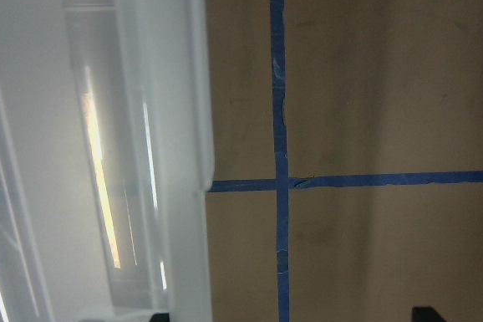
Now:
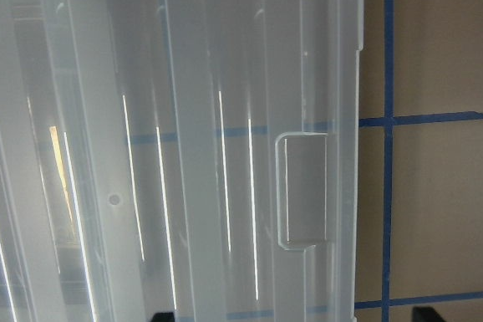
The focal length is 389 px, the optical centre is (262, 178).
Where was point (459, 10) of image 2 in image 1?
out of view
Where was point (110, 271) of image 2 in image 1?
out of view
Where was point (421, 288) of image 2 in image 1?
out of view
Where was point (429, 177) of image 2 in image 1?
out of view
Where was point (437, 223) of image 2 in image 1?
out of view
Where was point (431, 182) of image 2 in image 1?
out of view
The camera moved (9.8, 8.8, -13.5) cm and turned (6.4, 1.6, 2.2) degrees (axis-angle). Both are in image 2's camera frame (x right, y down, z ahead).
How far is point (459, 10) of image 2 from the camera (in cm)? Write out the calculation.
Match in image 1: out of view, so can't triangulate
Estimated depth: about 42.7 cm
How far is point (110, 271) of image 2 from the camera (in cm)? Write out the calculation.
Match in image 1: out of view, so can't triangulate
Estimated depth: about 47.6 cm
